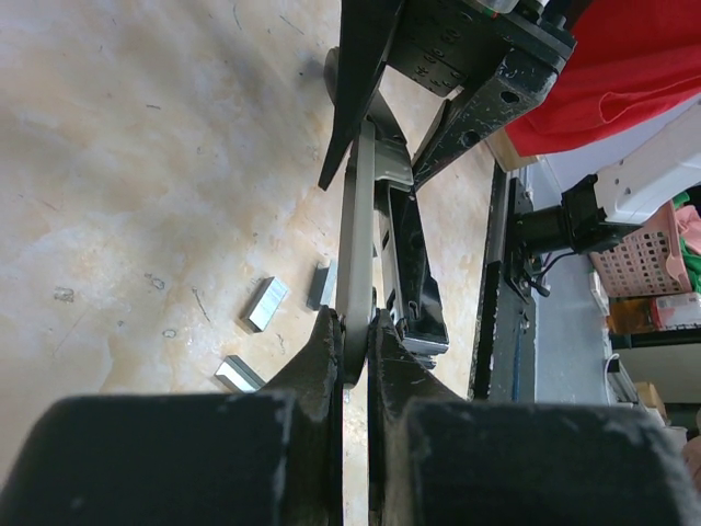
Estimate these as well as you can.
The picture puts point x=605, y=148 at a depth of 82.3 cm.
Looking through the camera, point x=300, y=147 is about 30.0 cm away.
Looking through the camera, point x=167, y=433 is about 3.3 cm away.
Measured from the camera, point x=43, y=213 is 17.1 cm away.
